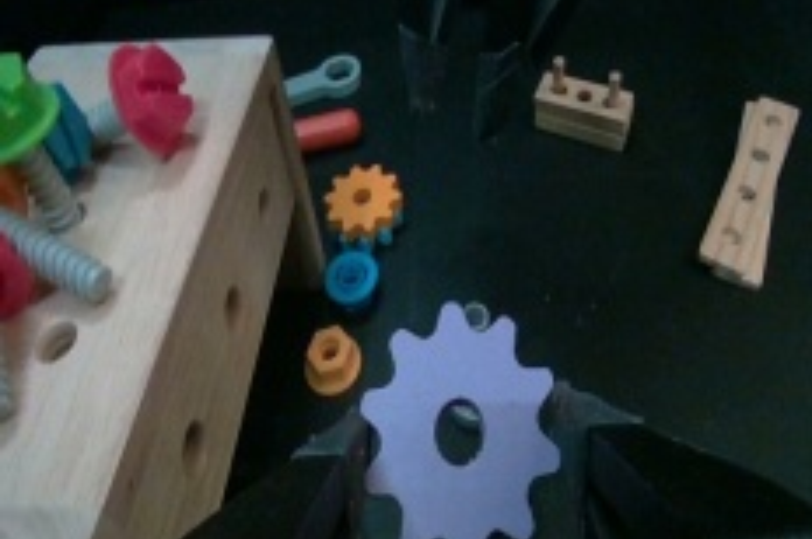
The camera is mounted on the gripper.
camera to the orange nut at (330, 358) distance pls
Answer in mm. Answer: about 335 millimetres
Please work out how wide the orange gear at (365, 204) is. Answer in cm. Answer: about 5.1 centimetres
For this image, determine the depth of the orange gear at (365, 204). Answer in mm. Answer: about 377 millimetres
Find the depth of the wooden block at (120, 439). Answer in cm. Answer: about 16.3 centimetres
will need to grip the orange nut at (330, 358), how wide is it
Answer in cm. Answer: about 3.0 centimetres
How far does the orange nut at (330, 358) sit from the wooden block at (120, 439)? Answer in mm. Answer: about 174 millimetres
